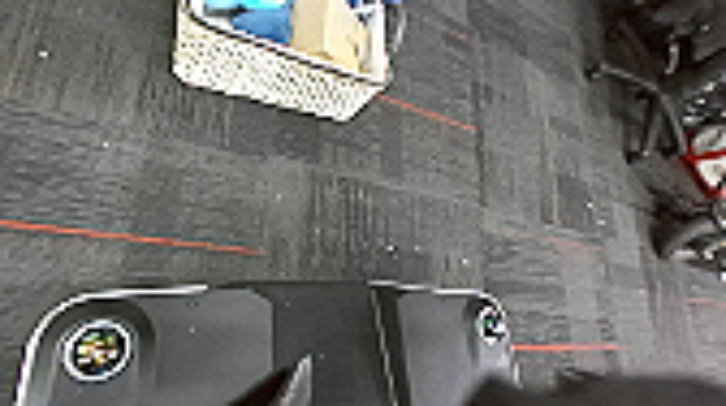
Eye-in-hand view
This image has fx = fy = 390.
Operator: please estimate depth for the basket @ (283, 49)
Give it in centimeters.
Robot: 67.3 cm
Operator: please estimate depth for pixel (131, 84)
Give it in centimeters.
Robot: 69.9 cm
Operator: please estimate depth for pixel (71, 79)
Give it in centimeters.
Robot: 65.0 cm
Operator: please estimate depth for pixel (447, 308)
Give it in centimeters.
Robot: 61.6 cm
Operator: please estimate depth for pixel (533, 308)
Give it in centimeters.
Robot: 112.9 cm
Operator: please estimate depth for pixel (481, 140)
Give it in centimeters.
Robot: 118.6 cm
Operator: how far away is pixel (486, 256) from the camera in this shot
Give it in centimeters.
Robot: 108.1 cm
